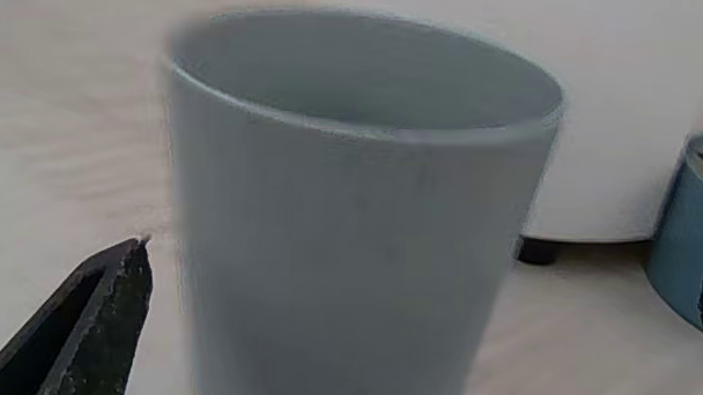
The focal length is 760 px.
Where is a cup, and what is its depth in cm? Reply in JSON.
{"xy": [347, 276], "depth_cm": 13.2}
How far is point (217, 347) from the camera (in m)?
0.154
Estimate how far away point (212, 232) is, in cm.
13.7
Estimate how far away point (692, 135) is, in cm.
30.2
